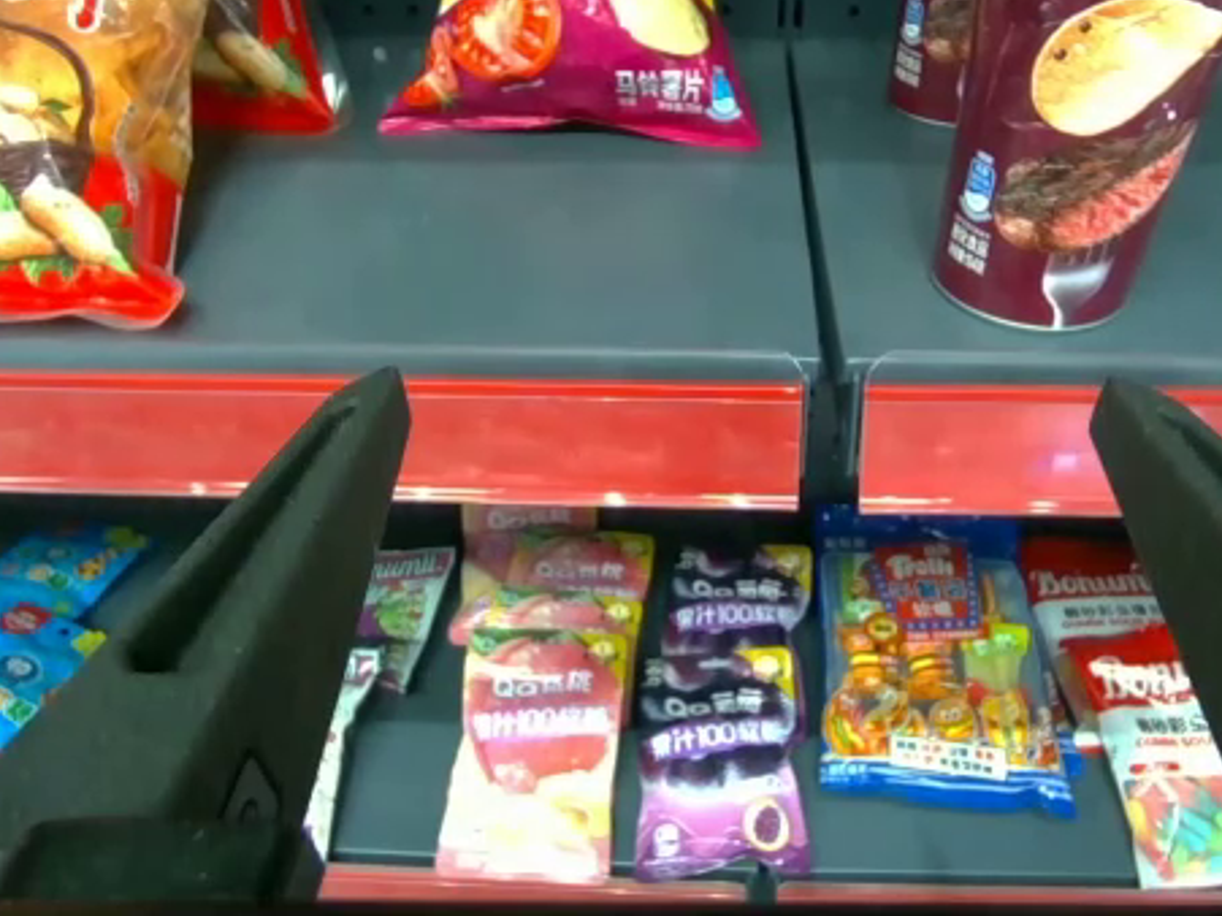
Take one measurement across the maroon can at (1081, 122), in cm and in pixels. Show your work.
Real span ≈ 6.4 cm
Endpoints: (964, 101), (1191, 142)
Apparent span = √((1191 − 964)² + (142 − 101)²) = 231 px
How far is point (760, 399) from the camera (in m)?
0.23
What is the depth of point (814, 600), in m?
0.68
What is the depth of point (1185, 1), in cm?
21.9
